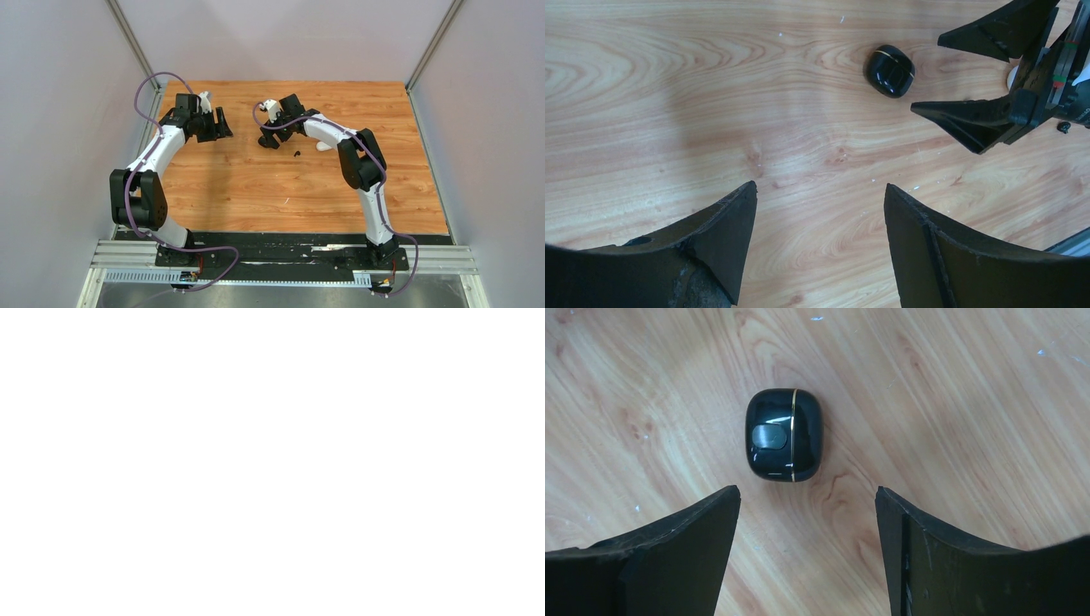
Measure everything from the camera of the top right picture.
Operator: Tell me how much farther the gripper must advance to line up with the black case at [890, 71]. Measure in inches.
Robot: Roughly 6 in.
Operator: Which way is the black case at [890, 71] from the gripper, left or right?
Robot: I'd say right.
